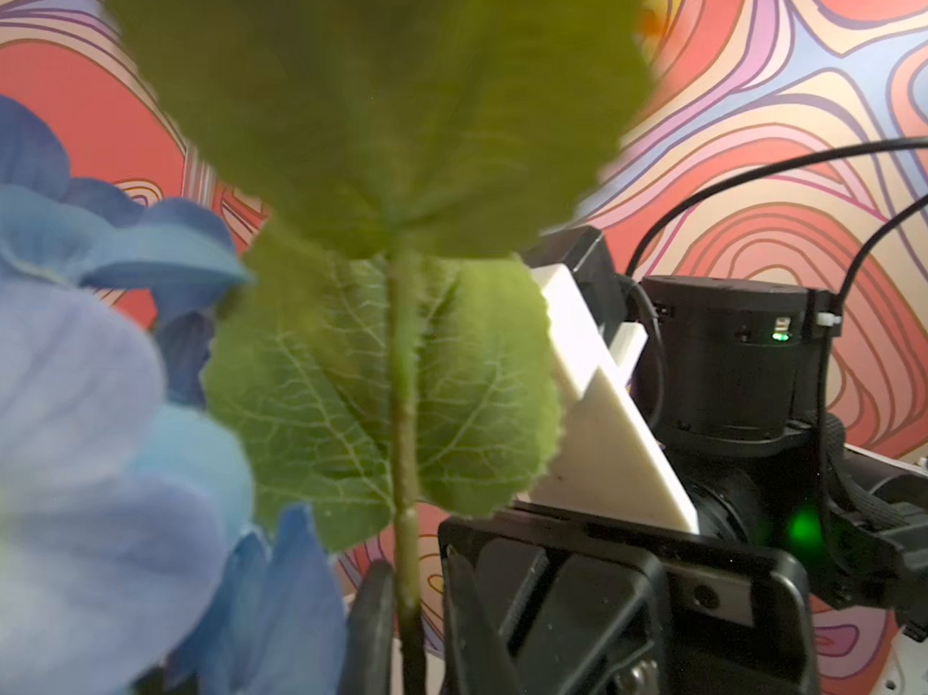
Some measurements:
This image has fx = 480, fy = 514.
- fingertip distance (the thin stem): 15 mm
